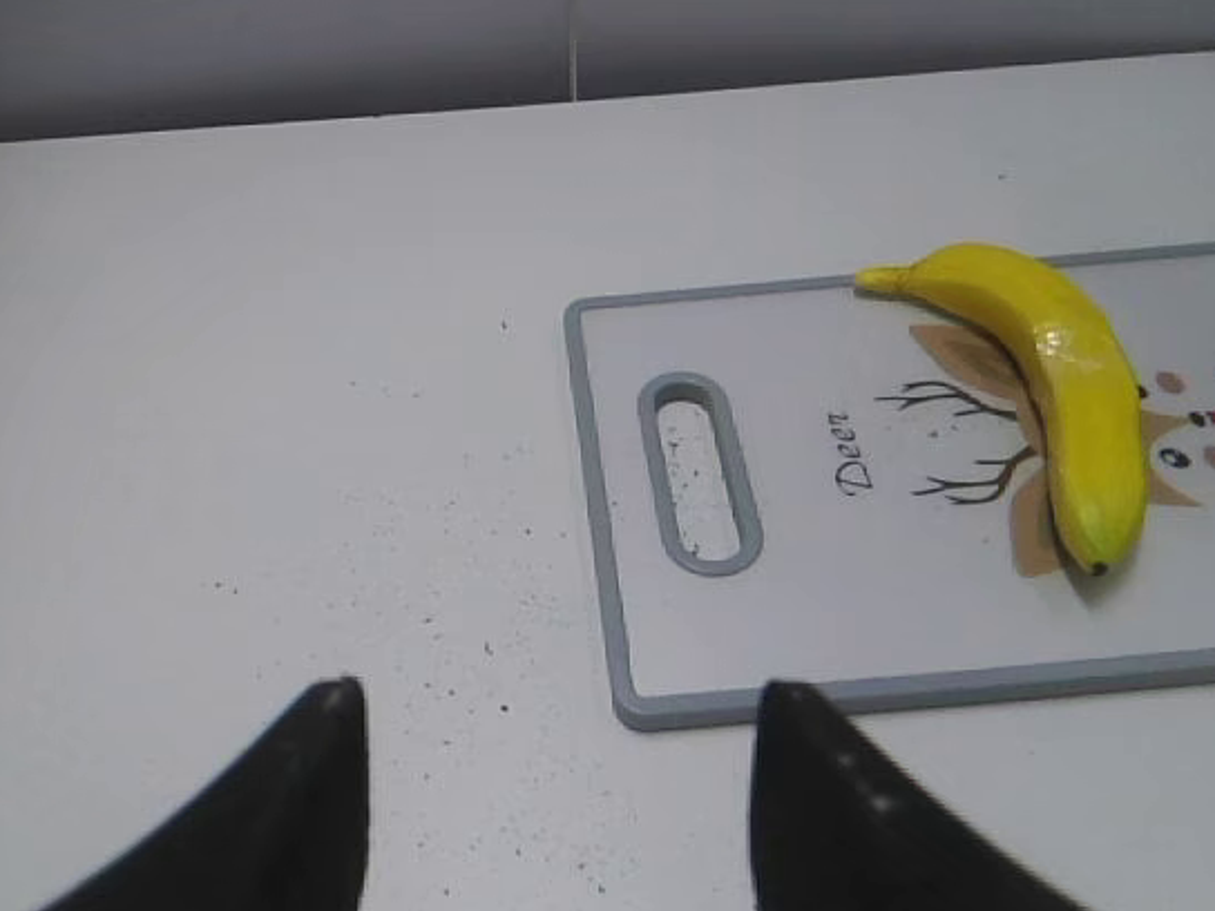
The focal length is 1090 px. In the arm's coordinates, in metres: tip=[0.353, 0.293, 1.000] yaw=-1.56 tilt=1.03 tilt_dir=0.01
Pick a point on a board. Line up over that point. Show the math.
Board: pixel (802, 617)
Going straight down, the gripper lands: below the picture
Error right in the picture ~ 0.098 m
Error up in the picture ~ 0.168 m
Picture right, in the arm's axes = (cos(yaw), sin(yaw)) = (cos(-1.56), sin(-1.56)) = (0.011, -1.000)
Picture up, in the arm's axes = (-sin(yaw), cos(yaw)) = (1.000, 0.011)
Move = error right * picture right + error up * picture up = 0.098 * (0.011, -1.000) + 0.168 * (1.000, 0.011) = (0.169, -0.096) m
New position = tip + move = (0.353, 0.293) + (0.169, -0.096) = (0.522, 0.197) m
Distance to move = sqrt(0.169**2 + (-0.096)**2) = 0.194 m
Lined up to begin with (within 0.02 m)? 0.194 >= 0.02, so no
